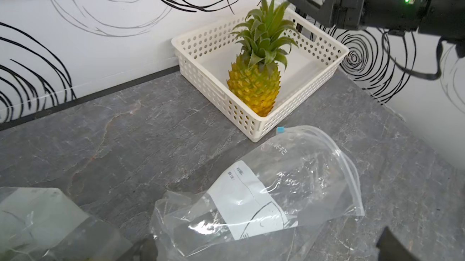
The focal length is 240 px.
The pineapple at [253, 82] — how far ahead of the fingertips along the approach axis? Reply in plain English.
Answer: Estimated 0.33 meters.
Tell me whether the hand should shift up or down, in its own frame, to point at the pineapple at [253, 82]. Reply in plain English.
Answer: It's down in the gripper's frame.
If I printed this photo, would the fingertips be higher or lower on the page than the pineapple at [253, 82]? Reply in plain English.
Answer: The fingertips are lower in the photo.
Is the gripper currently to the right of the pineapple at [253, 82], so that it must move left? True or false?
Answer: True.
